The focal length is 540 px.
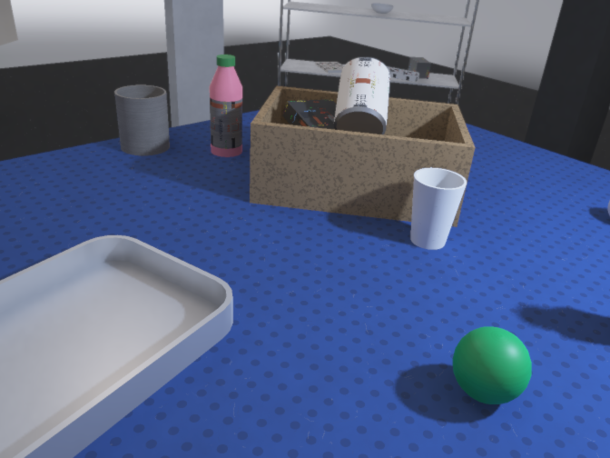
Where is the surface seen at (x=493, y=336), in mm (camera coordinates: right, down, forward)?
(161, 92, 458)

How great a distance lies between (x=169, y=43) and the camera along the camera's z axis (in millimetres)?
1942

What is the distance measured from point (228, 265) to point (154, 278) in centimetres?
8.6

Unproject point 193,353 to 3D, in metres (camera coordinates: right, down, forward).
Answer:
(-0.102, 0.114, 0.501)

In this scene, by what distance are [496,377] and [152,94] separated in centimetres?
74.4

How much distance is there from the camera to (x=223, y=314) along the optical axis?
1.716 ft

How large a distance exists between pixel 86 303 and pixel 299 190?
327 millimetres

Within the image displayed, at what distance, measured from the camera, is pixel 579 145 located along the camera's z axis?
214.7 cm

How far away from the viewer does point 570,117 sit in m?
2.034

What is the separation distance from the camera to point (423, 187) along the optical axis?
2.185 ft

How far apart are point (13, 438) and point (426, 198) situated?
49.1 centimetres

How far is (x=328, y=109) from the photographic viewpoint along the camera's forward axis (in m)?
0.823

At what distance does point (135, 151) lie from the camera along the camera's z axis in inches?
35.96

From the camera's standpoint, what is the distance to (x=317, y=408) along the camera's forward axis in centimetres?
46.5

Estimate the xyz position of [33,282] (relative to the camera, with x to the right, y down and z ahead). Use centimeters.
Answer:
(-27.9, 5.5, 56.5)

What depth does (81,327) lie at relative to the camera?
1.747 ft

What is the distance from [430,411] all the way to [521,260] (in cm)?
31.0

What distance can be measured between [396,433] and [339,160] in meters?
0.395
